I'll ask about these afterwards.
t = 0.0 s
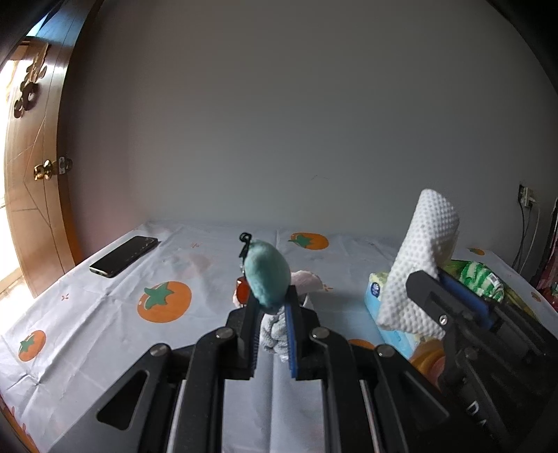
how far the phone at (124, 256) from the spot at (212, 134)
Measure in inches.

13.3 inches

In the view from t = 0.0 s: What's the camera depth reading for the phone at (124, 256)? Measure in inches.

13.3 inches

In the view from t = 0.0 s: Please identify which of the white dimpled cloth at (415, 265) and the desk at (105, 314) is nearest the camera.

the white dimpled cloth

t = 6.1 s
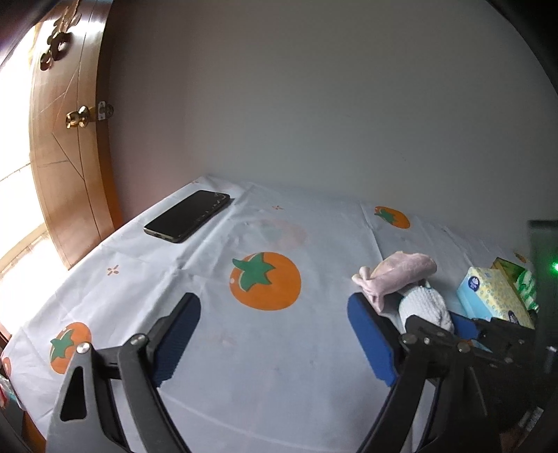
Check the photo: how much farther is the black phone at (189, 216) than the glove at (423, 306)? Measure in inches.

6.5 inches

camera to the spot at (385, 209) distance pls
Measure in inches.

17.0 inches

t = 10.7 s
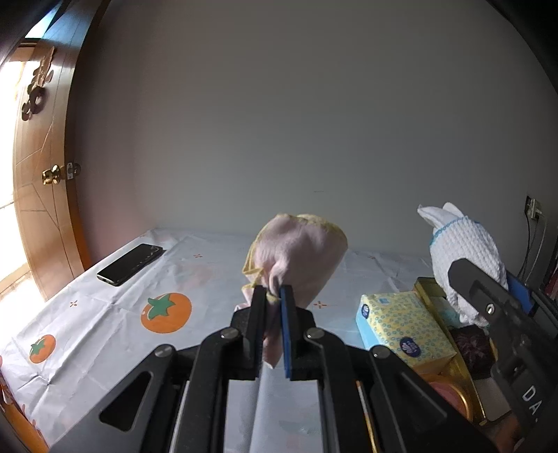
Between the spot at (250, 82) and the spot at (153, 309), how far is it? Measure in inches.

20.0 inches

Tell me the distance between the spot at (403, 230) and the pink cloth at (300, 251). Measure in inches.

18.9 inches

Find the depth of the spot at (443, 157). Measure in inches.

15.5 inches

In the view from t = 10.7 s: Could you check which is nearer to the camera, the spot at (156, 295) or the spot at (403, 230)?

the spot at (156, 295)

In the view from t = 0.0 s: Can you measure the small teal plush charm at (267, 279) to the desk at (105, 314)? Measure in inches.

10.0 inches

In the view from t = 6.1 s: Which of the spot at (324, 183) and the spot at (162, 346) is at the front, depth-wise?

the spot at (162, 346)

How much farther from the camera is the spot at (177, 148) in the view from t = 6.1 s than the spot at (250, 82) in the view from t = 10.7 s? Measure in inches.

3.7 inches

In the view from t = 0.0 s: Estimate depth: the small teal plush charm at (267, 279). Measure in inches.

4.1 inches

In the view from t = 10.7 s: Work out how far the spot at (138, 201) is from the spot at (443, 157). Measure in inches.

34.5 inches

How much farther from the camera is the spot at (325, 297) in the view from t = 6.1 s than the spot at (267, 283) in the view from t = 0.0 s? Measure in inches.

4.3 inches

